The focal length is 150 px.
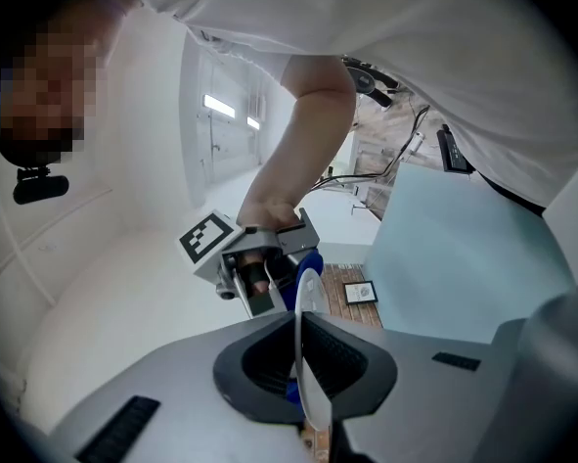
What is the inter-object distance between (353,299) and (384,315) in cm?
20.8

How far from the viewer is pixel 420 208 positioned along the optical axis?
51.7cm

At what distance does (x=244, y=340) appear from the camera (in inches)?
2.58

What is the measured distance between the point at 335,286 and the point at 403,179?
0.76 metres

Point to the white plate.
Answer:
[312,292]

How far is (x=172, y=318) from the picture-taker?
0.53 m

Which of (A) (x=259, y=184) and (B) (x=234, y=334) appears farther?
(A) (x=259, y=184)

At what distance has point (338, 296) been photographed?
33.30 inches

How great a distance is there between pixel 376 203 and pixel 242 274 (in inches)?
99.53

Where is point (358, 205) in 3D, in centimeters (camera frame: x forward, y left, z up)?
(181.6, -91.3, 35.8)

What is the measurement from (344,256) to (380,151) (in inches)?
86.61

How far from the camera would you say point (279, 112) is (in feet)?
12.76

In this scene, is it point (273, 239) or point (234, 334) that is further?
point (273, 239)

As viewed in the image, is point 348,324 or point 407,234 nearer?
point 348,324

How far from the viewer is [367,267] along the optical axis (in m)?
0.95

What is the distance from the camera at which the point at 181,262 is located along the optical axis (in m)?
0.85

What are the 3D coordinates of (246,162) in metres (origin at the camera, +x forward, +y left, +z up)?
(4.109, 1.249, 2.027)

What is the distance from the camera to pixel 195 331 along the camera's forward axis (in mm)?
496
